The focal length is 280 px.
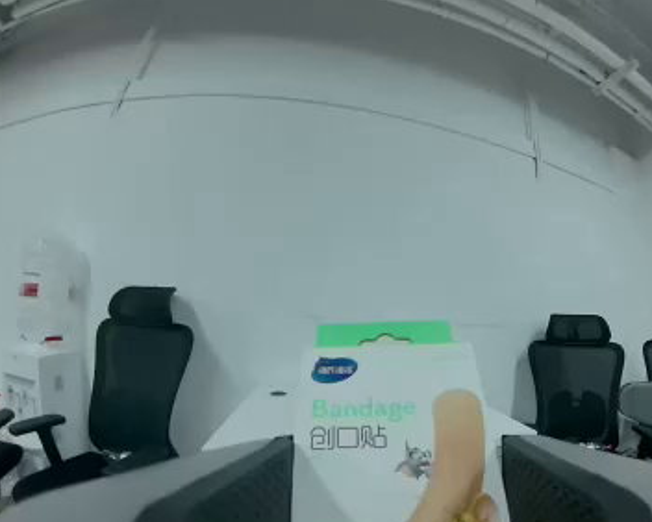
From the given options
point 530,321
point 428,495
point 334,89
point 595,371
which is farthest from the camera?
point 334,89

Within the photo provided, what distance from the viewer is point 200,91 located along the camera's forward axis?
144.4cm

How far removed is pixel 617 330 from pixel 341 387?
235.2 centimetres

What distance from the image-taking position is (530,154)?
146.3 cm

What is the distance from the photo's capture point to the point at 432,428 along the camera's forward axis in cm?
7.8

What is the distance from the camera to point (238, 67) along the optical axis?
1484mm

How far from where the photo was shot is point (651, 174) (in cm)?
155.5

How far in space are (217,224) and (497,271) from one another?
4.601ft

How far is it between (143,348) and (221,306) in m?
0.364

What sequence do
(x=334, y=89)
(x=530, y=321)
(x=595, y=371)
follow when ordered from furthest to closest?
1. (x=334, y=89)
2. (x=530, y=321)
3. (x=595, y=371)

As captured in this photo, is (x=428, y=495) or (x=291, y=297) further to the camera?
(x=291, y=297)

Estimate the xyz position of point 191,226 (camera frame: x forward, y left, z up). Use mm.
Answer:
(1300, 615, 164)

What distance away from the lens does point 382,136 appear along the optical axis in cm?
142.3

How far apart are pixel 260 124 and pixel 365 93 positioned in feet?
1.927

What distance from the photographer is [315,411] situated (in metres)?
0.091

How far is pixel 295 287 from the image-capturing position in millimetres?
1257

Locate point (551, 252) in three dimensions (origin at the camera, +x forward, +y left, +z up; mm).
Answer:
(1334, -1326, 98)

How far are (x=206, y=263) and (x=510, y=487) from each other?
4.426 feet

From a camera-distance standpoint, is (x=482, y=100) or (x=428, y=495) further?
(x=482, y=100)

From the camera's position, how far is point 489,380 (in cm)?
117.5

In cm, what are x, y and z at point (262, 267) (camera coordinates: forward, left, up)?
(127.1, 28.2, -2.6)

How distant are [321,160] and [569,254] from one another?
5.197 feet

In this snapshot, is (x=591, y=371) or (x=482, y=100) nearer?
(x=591, y=371)
